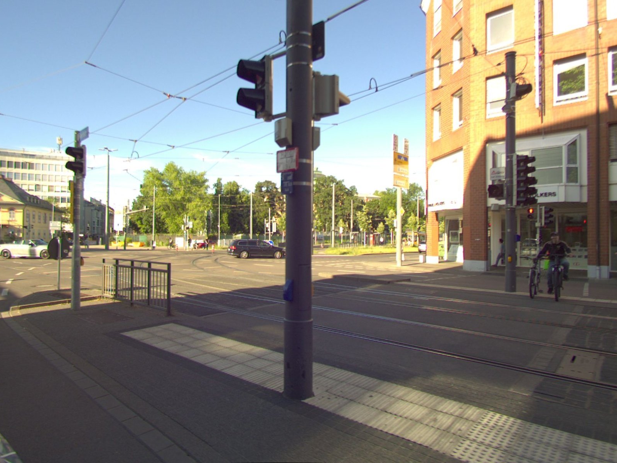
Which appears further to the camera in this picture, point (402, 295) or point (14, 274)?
point (14, 274)

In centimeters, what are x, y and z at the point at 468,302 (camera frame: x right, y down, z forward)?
(382, 165, 953)

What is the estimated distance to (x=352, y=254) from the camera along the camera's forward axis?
1562 inches

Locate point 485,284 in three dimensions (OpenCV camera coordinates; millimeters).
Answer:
(6396, 1862, 14459)

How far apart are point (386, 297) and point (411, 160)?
14.7m

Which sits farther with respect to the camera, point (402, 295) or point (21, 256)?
point (21, 256)

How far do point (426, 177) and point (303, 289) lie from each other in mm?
18668

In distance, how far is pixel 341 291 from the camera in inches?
440

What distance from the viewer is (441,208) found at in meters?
22.9

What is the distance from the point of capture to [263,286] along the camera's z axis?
12120mm

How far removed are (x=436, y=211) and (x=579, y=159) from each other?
7.36m

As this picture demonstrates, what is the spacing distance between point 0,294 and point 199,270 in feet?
27.5

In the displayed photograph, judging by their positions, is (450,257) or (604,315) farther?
(450,257)

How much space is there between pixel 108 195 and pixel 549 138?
53.4 meters

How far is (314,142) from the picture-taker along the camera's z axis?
11.5 ft

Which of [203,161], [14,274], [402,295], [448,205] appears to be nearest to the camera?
[402,295]

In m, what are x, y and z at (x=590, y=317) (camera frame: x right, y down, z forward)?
(5.39, 1.61, 7.80)

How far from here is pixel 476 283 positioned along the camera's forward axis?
14588 mm

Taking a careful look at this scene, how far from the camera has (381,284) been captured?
12.5m

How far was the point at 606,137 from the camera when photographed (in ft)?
57.5

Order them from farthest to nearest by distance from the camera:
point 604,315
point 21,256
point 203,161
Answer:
point 21,256
point 203,161
point 604,315

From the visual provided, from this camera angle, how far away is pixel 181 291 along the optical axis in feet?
34.8

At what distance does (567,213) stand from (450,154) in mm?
6709
